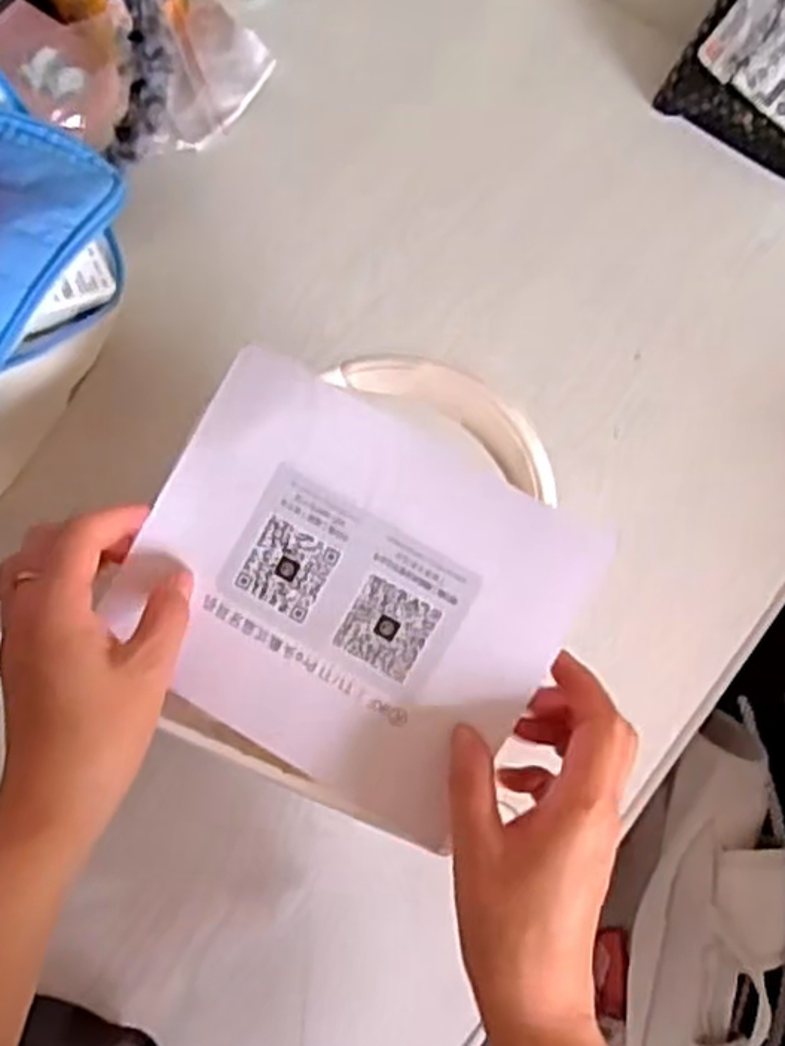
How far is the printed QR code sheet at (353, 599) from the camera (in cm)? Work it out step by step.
Edges: (165, 480), (530, 705)
Actual span ≈ 18.5 cm
Span in the image = √((530 - 165)² + (705 - 480)²) = 429 px
Focal length ≈ 940 px
Distance = focal length × actual span / span in the image = 940 × 18.5 / 429 = 40.5 cm
